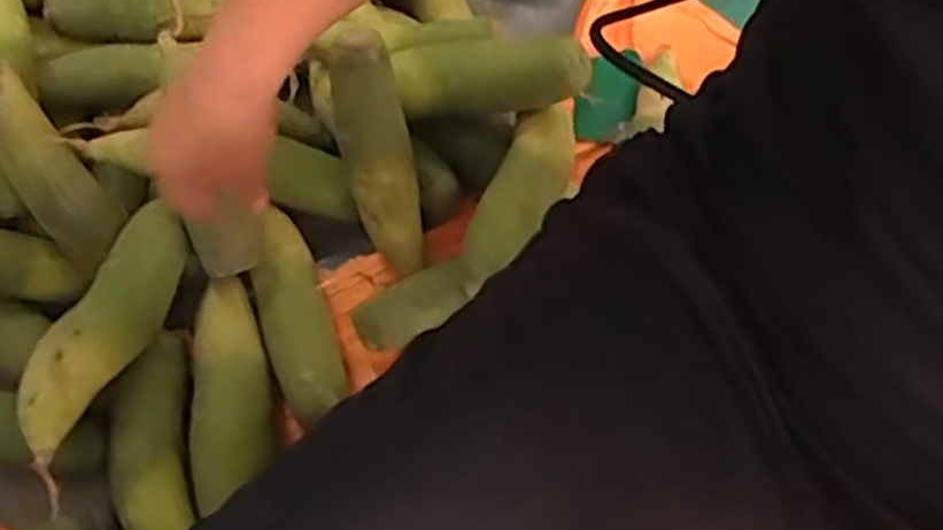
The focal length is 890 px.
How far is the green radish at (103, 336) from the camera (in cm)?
67.4
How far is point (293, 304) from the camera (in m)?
0.67
